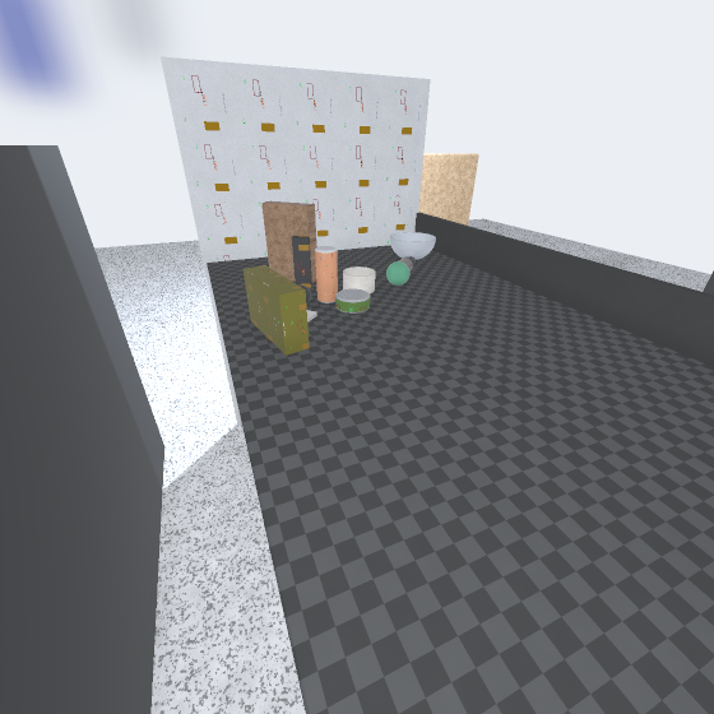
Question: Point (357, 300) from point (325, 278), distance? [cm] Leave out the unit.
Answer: 10.4

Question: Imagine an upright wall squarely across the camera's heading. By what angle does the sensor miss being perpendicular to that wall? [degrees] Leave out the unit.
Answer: 60

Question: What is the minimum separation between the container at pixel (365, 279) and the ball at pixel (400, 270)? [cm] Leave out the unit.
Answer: 4.2

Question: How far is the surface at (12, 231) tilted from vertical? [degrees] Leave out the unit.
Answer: 0

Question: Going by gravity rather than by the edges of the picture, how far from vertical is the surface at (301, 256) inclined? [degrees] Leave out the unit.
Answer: 0

